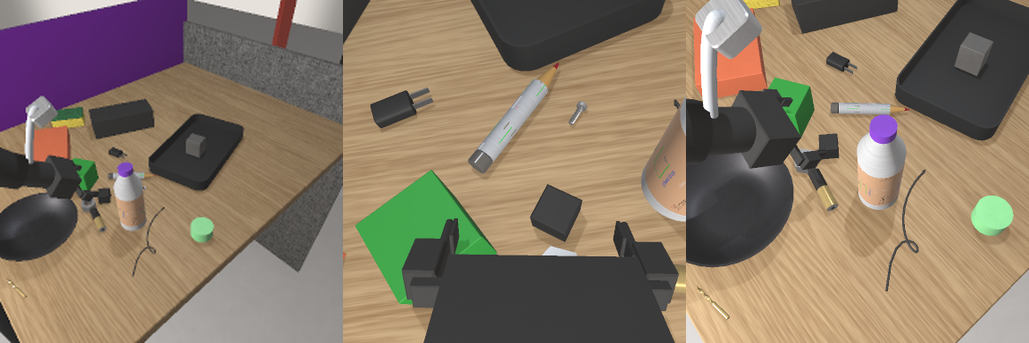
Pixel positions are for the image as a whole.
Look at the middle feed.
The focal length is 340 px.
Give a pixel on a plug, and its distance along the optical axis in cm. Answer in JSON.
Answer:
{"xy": [398, 107], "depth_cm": 30.8}

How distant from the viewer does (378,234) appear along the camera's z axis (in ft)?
0.709

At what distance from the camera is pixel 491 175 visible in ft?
0.944

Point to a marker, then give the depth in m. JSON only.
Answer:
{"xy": [511, 122], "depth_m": 0.286}

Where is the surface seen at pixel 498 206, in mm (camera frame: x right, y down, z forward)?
(-13, 28, 276)

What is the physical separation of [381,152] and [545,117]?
0.152 metres

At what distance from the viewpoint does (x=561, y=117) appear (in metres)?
0.301

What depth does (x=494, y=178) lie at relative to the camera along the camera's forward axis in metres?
0.286

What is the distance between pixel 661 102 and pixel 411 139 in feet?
0.751

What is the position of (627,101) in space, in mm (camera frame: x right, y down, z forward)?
(102, -64, 300)

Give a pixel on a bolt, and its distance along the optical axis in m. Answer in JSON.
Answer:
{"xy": [577, 112], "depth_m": 0.293}

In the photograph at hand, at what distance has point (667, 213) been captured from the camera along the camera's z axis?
25.1 cm

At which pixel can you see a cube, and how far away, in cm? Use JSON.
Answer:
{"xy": [556, 212], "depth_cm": 24.0}

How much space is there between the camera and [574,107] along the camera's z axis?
0.996 feet

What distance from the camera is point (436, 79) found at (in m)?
0.335

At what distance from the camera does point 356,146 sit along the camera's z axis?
0.315 metres
